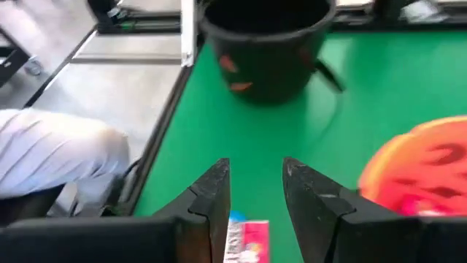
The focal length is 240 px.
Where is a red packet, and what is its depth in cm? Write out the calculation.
Position in the image: (255, 252)
Edge pixels: (243, 241), (268, 241)
Span in the image = 268 - 243 = 25 px
True span: about 2.8 cm
Distance = focal length * true span / span in the image = 240 * 2.8 / 25 = 26.9 cm
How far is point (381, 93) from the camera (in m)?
0.36
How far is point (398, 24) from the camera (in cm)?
42.6
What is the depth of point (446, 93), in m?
0.34
